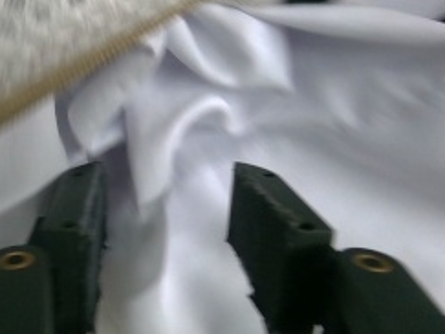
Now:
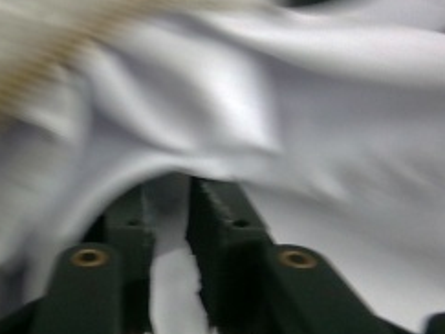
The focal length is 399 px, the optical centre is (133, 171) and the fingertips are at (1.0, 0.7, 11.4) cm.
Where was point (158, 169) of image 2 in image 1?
[207, 110]
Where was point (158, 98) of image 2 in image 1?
[215, 52]
